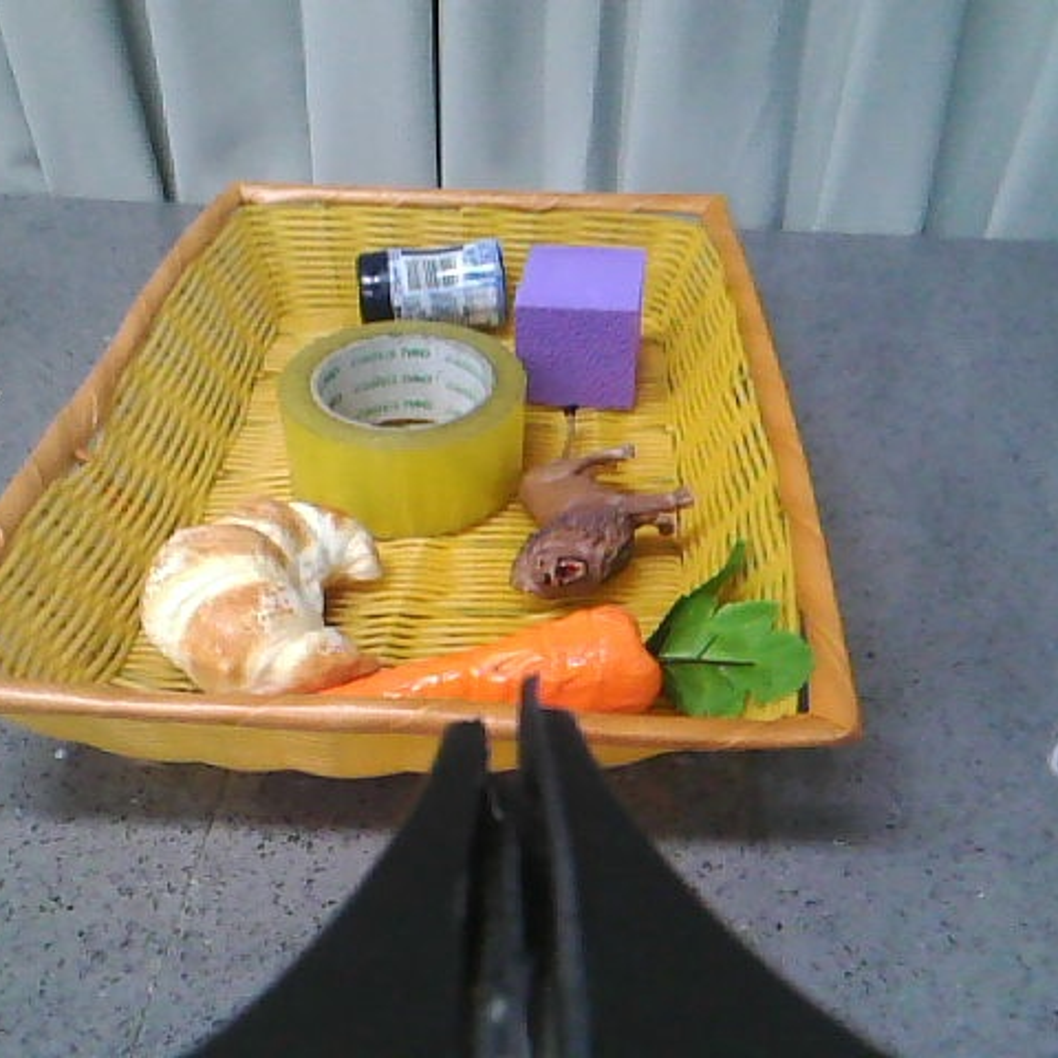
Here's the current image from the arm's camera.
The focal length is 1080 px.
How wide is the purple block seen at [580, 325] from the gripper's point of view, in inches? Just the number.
2.4
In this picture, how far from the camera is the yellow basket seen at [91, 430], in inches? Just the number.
17.8
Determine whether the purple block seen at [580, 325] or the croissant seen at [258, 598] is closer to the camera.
croissant
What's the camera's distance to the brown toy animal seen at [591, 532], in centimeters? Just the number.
42.1
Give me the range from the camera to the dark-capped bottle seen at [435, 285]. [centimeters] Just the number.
57.3
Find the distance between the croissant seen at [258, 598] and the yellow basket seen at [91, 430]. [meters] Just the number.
0.136
